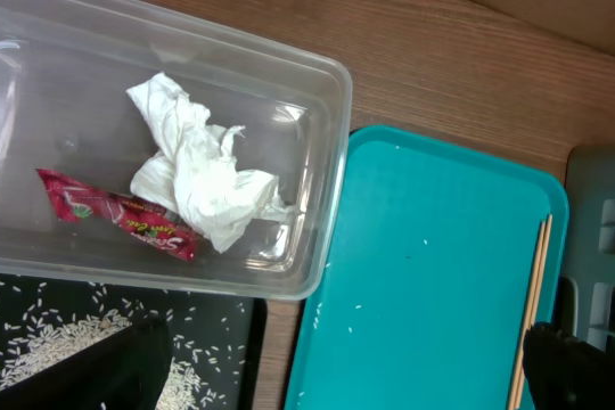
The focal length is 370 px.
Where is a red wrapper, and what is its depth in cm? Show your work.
Position in the image: (120, 211)
Endpoints: (45, 191), (196, 240)
Apparent size = √((196 − 45)² + (240 − 191)²) = 159 px
Real size ≈ 12.9 cm
Depth = focal length × real size ÷ apparent size = 370 × 12.9 ÷ 159 = 30.0 cm
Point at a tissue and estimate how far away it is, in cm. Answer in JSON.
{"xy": [201, 171], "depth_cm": 30.7}
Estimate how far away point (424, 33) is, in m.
0.419
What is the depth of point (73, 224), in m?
0.314
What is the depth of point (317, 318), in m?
0.381
